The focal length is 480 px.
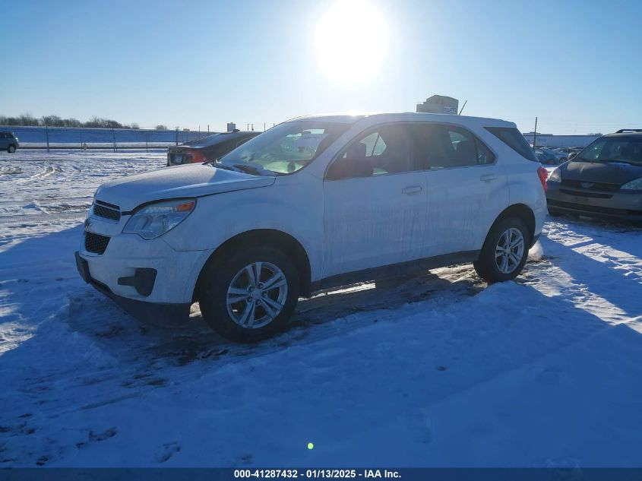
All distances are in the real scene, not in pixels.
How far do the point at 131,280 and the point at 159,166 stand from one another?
17.6m

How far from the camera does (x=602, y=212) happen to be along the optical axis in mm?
8648

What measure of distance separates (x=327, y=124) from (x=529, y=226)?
2748 mm

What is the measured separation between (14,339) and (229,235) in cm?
189

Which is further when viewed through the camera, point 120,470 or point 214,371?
point 214,371

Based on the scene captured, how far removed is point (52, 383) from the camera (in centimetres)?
313

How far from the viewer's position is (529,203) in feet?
17.5

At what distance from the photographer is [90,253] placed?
145 inches

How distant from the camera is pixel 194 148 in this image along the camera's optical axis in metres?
9.59

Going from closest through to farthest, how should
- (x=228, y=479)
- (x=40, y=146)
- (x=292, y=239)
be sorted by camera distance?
(x=228, y=479), (x=292, y=239), (x=40, y=146)

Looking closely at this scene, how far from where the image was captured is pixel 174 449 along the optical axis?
2473 mm

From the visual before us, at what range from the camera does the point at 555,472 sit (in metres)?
2.32

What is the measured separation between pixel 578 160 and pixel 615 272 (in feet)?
15.9

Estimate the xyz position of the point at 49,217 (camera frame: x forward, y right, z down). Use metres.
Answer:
(8.34, -4.76, -0.40)

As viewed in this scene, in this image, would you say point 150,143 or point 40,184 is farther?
point 150,143

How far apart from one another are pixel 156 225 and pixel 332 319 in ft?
5.76

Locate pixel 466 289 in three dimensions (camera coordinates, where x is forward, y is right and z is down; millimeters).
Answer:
(5195, 1594, 540)

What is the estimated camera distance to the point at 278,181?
3.79m

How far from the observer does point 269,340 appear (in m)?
3.80

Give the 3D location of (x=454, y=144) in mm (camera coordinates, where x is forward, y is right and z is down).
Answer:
(4957, 1394, -998)

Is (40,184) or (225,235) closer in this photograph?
(225,235)

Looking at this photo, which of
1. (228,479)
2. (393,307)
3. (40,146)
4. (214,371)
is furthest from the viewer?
(40,146)

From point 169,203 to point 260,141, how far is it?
169cm
